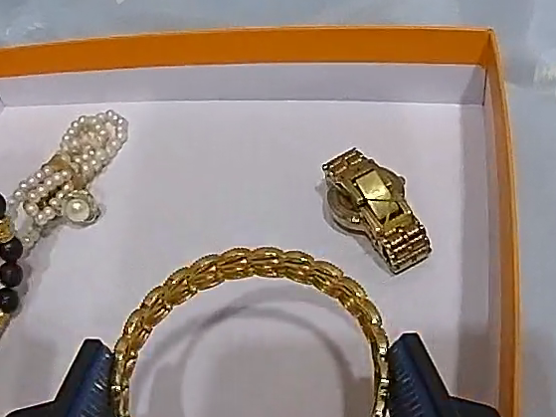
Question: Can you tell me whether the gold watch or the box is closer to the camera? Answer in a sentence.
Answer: The nearer one is the gold watch.

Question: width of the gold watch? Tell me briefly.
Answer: About 21 mm.

